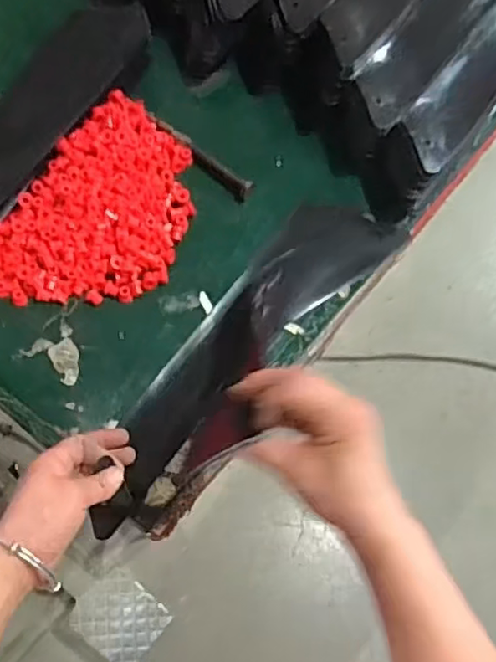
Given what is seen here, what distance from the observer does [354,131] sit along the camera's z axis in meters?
0.68

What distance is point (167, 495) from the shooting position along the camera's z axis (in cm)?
52.7

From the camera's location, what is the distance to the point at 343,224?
2.192 ft

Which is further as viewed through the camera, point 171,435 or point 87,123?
point 87,123

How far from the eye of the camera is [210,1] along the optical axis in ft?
2.31

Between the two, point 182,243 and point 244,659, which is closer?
point 182,243

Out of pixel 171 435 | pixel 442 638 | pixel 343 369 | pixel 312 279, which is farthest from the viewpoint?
pixel 343 369

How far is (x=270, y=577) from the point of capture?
1.26m

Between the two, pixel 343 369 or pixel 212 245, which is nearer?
pixel 212 245

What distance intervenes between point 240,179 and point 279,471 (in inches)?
13.81

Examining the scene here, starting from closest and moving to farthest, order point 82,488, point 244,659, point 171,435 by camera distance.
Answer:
point 82,488 < point 171,435 < point 244,659

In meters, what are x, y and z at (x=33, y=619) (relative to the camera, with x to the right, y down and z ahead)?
(-0.420, 0.565, 1.151)

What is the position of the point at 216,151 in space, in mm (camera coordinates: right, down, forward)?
(-38, -190, 717)

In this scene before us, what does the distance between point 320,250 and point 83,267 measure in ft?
0.75

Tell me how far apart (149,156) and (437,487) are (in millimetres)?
1053

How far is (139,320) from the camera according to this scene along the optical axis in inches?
23.64

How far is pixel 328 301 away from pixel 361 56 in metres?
0.24

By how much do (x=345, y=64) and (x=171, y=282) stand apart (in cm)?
26.4

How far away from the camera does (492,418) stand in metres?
1.44

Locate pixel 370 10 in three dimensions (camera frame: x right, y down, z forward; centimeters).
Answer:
(11.6, -31.0, 68.9)

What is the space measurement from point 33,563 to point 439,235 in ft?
4.52

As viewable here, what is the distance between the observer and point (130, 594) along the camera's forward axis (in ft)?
3.66

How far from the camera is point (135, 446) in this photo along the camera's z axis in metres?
0.55
